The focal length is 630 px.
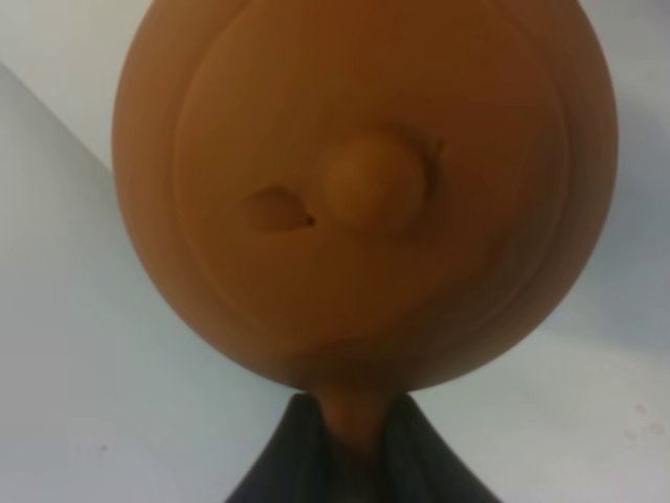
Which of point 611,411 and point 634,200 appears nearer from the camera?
point 634,200

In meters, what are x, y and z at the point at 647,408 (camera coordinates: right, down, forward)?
(0.104, 0.053, 0.214)

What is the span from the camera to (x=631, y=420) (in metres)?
0.222

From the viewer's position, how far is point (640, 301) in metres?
0.188

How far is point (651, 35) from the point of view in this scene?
5.56 inches

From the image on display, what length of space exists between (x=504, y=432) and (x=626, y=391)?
2.87 inches

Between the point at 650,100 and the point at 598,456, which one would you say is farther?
the point at 598,456

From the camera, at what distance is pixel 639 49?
0.145 metres

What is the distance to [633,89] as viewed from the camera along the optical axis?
5.95 inches

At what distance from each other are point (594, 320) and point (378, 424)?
13.1 centimetres

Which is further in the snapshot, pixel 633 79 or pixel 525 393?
pixel 525 393

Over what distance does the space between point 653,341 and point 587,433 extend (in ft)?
0.207

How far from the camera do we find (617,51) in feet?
0.485

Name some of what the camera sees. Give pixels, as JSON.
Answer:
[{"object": "lid", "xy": [372, 183]}]

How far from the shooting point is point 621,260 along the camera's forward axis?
0.183 meters

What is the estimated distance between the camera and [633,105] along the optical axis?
0.153 m

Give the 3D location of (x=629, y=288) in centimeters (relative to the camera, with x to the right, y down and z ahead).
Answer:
(8.6, 1.2, 18.7)

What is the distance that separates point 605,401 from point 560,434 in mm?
34
